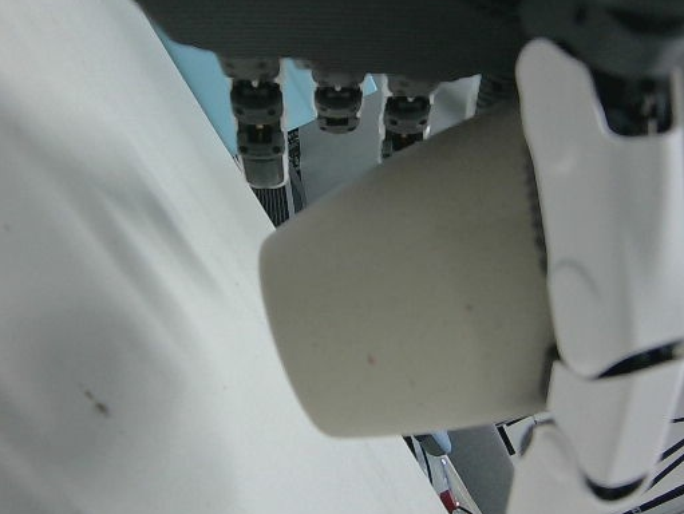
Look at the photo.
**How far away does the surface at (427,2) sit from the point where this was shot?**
Approximately 0.078 meters.

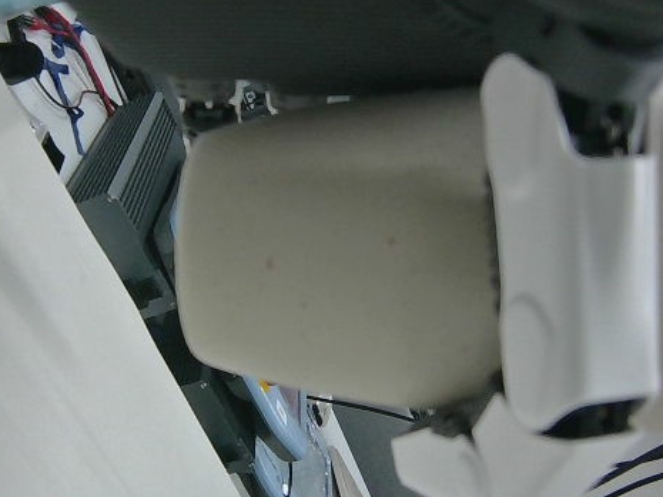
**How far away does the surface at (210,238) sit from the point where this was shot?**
Approximately 0.116 meters.

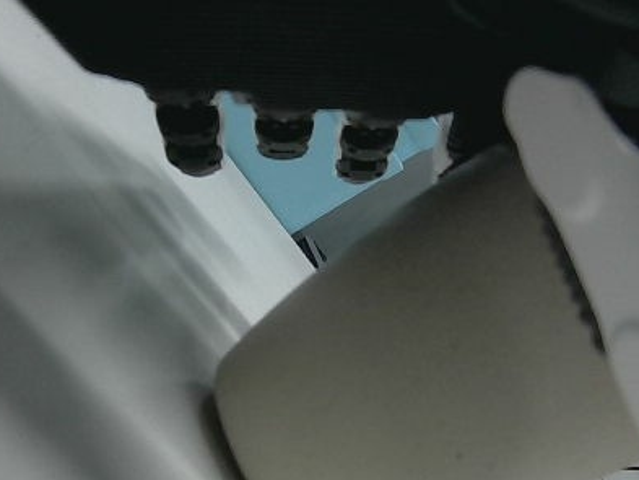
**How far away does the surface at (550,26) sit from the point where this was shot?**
Approximately 0.076 meters.

